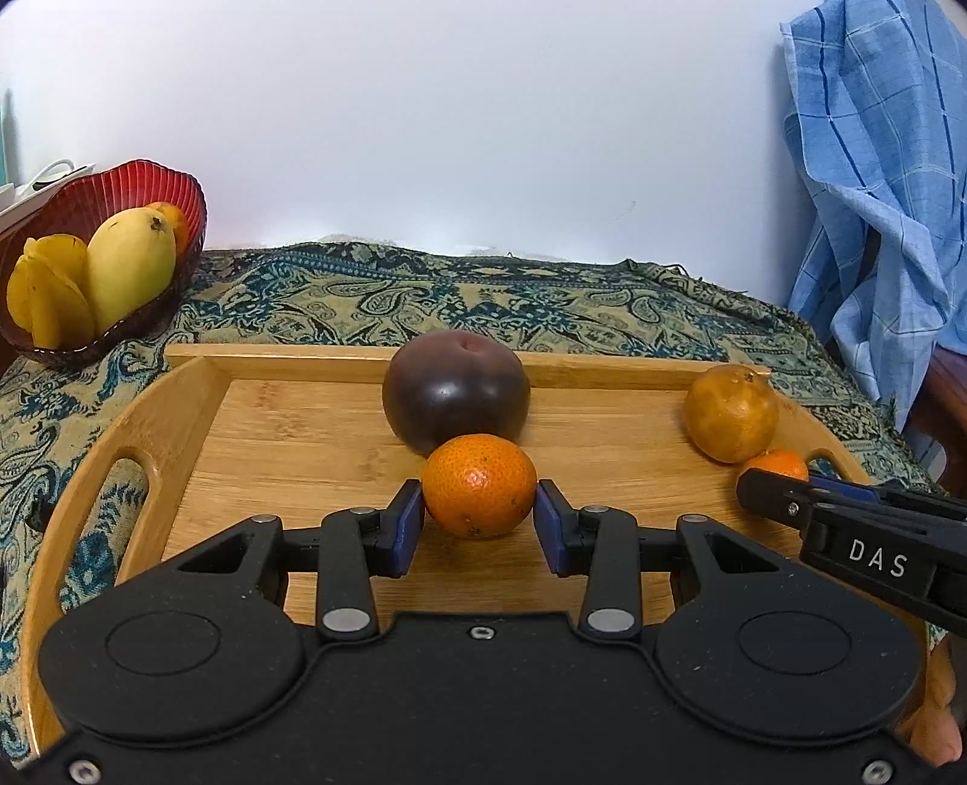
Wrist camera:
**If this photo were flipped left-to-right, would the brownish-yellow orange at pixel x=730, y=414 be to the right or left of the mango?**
left

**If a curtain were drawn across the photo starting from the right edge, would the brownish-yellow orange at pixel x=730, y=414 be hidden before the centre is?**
yes

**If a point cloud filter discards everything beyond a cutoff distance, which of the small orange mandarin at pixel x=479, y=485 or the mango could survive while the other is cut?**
the small orange mandarin

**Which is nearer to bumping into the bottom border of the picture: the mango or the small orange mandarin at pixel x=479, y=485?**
the small orange mandarin

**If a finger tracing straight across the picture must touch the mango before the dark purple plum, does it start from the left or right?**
left

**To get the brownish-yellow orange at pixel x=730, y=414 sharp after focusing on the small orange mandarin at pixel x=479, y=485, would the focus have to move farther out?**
yes

